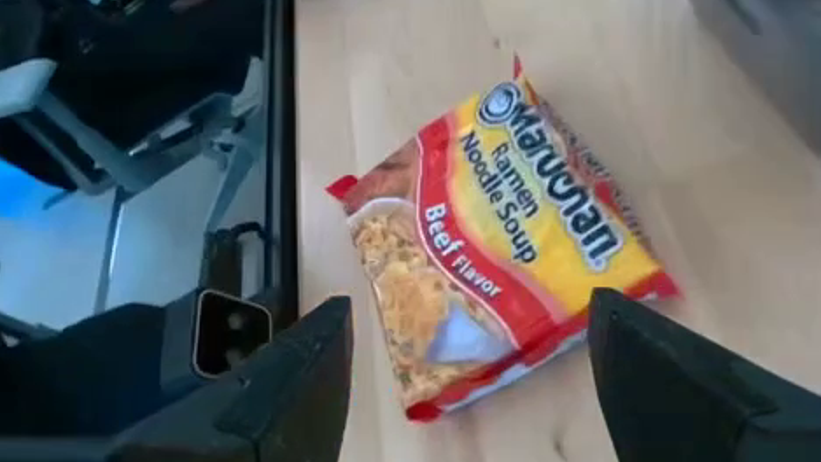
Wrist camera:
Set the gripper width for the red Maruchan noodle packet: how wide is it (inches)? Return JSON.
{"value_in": 4.0}
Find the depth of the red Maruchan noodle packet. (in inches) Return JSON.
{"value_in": 8.7}
